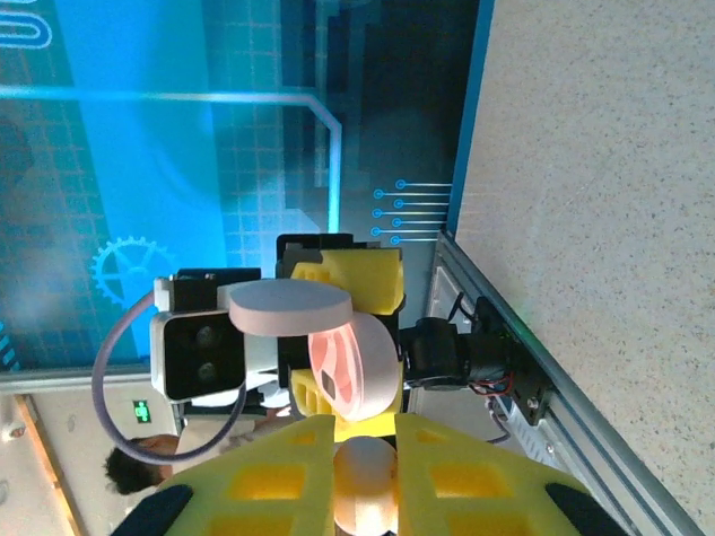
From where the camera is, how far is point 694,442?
322mm

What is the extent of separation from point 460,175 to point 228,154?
393mm

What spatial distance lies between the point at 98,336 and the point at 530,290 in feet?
2.560

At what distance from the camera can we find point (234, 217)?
77.9cm

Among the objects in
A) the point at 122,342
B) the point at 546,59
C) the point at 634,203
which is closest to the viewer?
the point at 634,203

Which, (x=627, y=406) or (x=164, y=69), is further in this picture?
(x=164, y=69)

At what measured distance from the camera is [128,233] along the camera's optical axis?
2.502 feet

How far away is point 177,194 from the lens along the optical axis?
0.745 m

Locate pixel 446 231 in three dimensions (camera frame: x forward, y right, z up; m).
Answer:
(0.834, 0.168, 0.068)

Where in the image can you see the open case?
[347,375]

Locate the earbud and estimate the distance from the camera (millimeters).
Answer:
(367, 493), 85 millimeters

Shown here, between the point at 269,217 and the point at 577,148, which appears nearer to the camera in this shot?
the point at 577,148

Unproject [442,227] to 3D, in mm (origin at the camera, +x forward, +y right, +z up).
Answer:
(849, 162, 78)

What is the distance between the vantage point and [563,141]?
46.9cm

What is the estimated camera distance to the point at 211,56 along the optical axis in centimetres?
65.9

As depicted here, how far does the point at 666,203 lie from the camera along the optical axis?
0.342 m

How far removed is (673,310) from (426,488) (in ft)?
1.191

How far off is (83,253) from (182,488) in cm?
84.0

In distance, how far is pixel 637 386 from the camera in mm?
374
